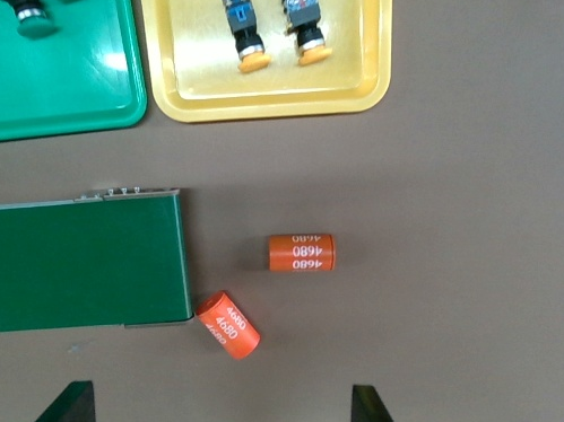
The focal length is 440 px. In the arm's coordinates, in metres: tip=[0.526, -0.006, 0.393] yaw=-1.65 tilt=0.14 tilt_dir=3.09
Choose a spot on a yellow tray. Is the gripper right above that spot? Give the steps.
Yellow tray: pixel (199, 82)
Going straight down, the gripper lands at: (242, 204)
Offset right in the picture ≈ -0.047 m
Offset up in the picture ≈ 0.147 m
Picture right, in the arm's axes = (cos(yaw), sin(yaw)) = (cos(-1.65), sin(-1.65)) = (-0.079, -0.997)
Picture up, in the arm's axes = (-sin(yaw), cos(yaw)) = (0.997, -0.079)
Move = offset right · picture right + offset up · picture up = -0.047 · (-0.079, -0.997) + 0.147 · (0.997, -0.079) = (0.150, 0.035) m
Goal = tip + move = (0.526, -0.006) + (0.150, 0.035) = (0.676, 0.029) m
Distance to move = √(0.150² + 0.035²) = 0.154 m
Lined up (within 0.02 m)? 0.154 ≥ 0.02, so no
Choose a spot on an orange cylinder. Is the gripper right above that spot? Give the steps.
Orange cylinder: pixel (219, 314)
Going straight down, the gripper lands at: (242, 204)
Offset right in the picture ≈ -0.031 m
Offset up in the picture ≈ -0.132 m
Picture right, in the arm's axes = (cos(yaw), sin(yaw)) = (cos(-1.65), sin(-1.65)) = (-0.079, -0.997)
Picture up, in the arm's axes = (-sin(yaw), cos(yaw)) = (0.997, -0.079)
Move = offset right · picture right + offset up · picture up = -0.031 · (-0.079, -0.997) + (-0.132) · (0.997, -0.079) = (-0.129, 0.041) m
Goal = tip + move = (0.526, -0.006) + (-0.129, 0.041) = (0.397, 0.035) m
Distance to move = √((-0.129)² + 0.041²) = 0.135 m
Lined up (within 0.02 m)? 0.135 ≥ 0.02, so no
